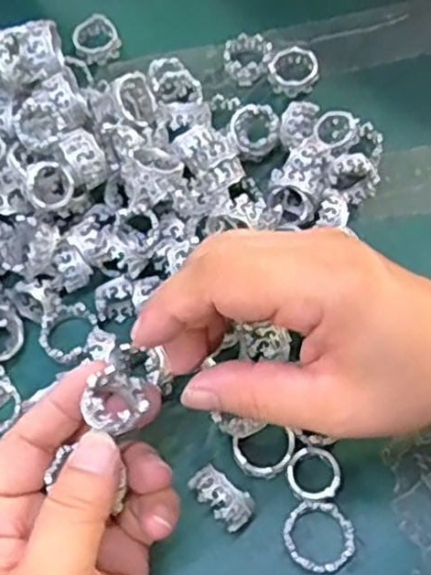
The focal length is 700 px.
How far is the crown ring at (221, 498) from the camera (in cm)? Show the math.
Opposite edges: (196, 472), (248, 521)
Physical size: about 3.0 cm
Size in the image = sqrt((248 - 196)^2 + (521 - 472)^2) = 71 px
Depth = focal length * physical size / size in the image = 700 * 3.0 / 71 = 29.6 cm
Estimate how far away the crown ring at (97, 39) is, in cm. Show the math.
Opposite edges: (98, 13), (98, 66)
Physical size: about 3.1 cm
Size in the image = 66 - 13 = 53 px
Depth = focal length * physical size / size in the image = 700 * 3.1 / 53 = 40.9 cm
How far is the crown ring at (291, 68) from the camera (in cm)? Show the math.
Opposite edges: (267, 73), (319, 73)
Physical size: about 3.0 cm
Size in the image = 319 - 267 = 52 px
Depth = focal length * physical size / size in the image = 700 * 3.0 / 52 = 40.4 cm
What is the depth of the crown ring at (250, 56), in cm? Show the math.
Opposite edges: (245, 33), (245, 86)
Physical size: about 3.1 cm
Size in the image = 86 - 33 = 53 px
Depth = focal length * physical size / size in the image = 700 * 3.1 / 53 = 40.9 cm
